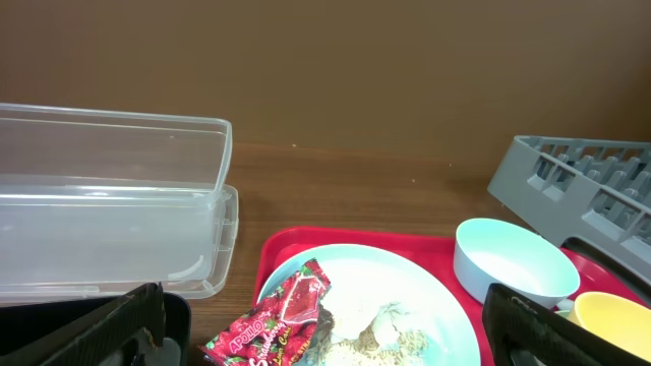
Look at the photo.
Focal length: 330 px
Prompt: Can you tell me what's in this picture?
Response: A gripper reaches over a wooden table with a red tray holding a pale blue plate with crumbs and a pink-and-red wrapper, a light blue bowl and a yellow cup, with a clear plastic bin on the left and a grey rack on the right.

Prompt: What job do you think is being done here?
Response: Probably clearing up used dishes.

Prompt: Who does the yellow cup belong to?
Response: I can't tell from the photo who owns the yellow cup.

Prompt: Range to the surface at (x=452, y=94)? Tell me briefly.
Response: The surface at (x=452, y=94) sits about 24.1 inches away.

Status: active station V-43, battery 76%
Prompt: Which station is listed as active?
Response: The active station is V-43.

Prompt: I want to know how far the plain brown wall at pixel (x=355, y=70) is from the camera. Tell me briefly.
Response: About 22.2 inches.

